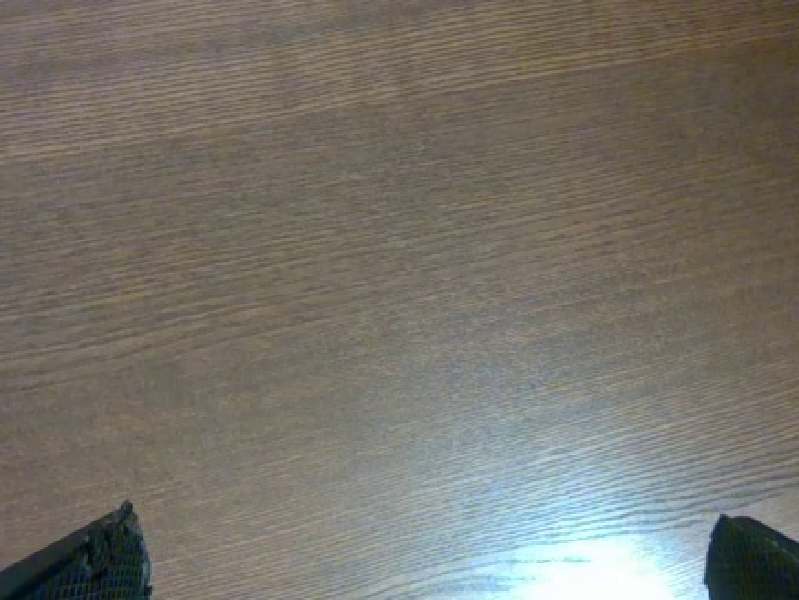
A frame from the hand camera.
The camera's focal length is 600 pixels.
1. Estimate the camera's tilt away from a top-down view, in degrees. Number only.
9
